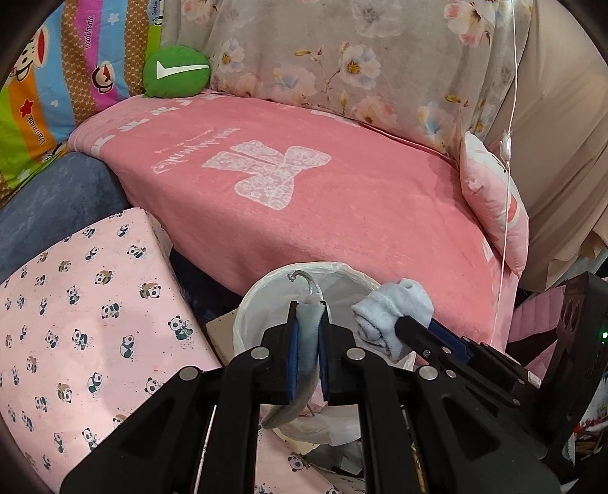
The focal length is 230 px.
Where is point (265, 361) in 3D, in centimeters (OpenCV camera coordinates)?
(-1.5, 3.9, 7.4)

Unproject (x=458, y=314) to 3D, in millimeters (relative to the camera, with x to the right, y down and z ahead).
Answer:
(252, 110, 326)

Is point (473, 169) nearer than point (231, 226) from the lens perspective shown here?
No

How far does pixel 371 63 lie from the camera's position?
605 mm

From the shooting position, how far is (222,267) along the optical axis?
46.8cm

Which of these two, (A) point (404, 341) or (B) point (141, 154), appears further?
(B) point (141, 154)

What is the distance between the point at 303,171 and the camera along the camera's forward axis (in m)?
0.482

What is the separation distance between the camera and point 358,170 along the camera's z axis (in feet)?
1.769

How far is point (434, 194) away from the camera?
539 millimetres

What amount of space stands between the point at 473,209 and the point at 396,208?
11.32 inches

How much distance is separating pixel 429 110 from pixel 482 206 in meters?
0.428

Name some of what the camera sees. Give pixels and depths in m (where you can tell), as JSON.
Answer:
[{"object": "grey-blue drawstring pouch", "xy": [307, 342], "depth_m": 0.105}, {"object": "thin white cord", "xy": [507, 190]}, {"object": "sock", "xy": [391, 312], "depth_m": 0.158}, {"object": "open white bin bag", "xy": [258, 304], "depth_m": 0.322}, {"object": "green round cushion", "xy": [177, 72], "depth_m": 0.712}, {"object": "small pink pillow", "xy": [494, 205], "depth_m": 0.447}]

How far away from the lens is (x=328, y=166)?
1.709 ft

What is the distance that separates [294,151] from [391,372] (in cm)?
55.1

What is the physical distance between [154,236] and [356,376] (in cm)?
40.9

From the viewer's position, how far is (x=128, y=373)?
19.3cm

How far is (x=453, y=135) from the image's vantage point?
0.674m

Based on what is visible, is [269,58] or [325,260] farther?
[269,58]
